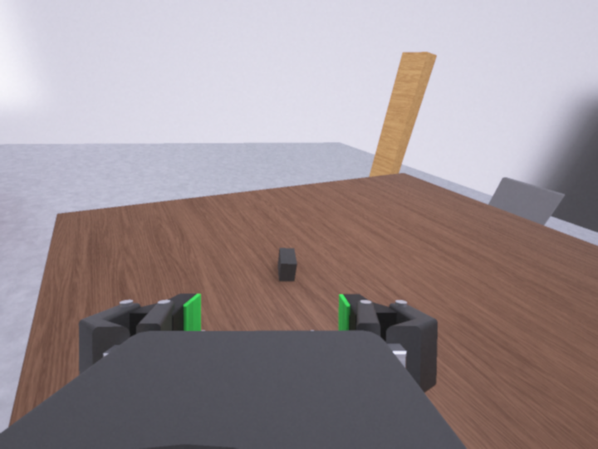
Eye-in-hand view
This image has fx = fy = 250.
| pixel (193,205) to the block located at (286,264) dist | 31 centimeters |
| the block located at (286,264) range from camera | 37 centimeters |
| dist pixel (73,275) to pixel (311,249) | 35 centimeters |
| distance from camera to pixel (311,249) | 47 centimeters |
| estimated 3D distance, pixel (55,321) to pixel (472,315) | 53 centimeters |
| pixel (463,426) to pixel (126,194) straight line | 285 centimeters |
| depth reading for pixel (55,321) | 28 centimeters |
